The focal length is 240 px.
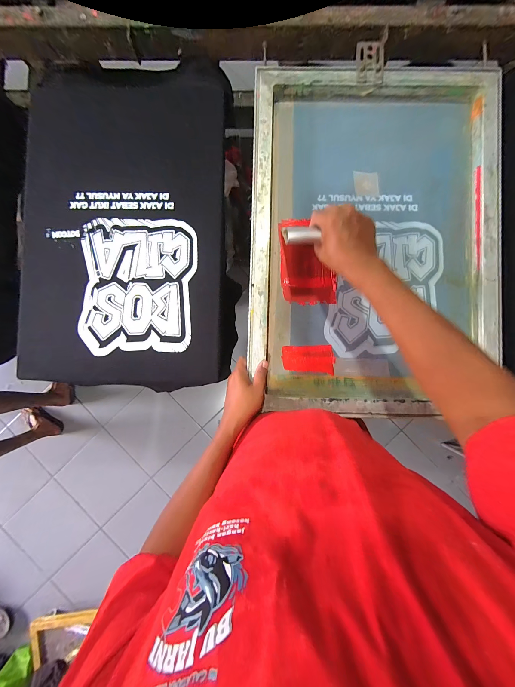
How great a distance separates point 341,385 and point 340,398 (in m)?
0.03

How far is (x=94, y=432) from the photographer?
56.59 inches

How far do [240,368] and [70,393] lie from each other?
1356 millimetres

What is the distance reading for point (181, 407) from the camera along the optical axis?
1.37m

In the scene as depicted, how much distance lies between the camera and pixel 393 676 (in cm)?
12.5

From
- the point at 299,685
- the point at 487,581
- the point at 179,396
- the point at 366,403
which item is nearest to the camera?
the point at 299,685

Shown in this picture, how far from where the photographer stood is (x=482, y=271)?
45.4cm

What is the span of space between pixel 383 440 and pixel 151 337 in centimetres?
141.6

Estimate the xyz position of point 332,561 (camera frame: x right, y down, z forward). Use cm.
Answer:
(5.8, 16.8, 18.6)

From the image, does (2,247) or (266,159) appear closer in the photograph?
(266,159)

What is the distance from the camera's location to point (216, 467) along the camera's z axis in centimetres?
37.9

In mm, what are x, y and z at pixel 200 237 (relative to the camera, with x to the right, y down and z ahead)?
(-114, -212, 480)

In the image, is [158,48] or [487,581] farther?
[158,48]

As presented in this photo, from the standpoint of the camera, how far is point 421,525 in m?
0.20

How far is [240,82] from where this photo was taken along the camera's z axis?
51.9 cm

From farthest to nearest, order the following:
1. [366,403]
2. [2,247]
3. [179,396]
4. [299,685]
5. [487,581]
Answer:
[179,396], [2,247], [366,403], [487,581], [299,685]

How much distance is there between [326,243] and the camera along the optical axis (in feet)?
1.18

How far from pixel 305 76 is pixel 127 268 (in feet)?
1.65

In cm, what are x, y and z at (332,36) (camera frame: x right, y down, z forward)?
(14.1, -58.2, 45.6)

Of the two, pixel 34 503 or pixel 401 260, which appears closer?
pixel 401 260

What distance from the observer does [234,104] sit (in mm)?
542

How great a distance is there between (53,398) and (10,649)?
126.3cm

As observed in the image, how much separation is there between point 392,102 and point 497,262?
37.1 cm
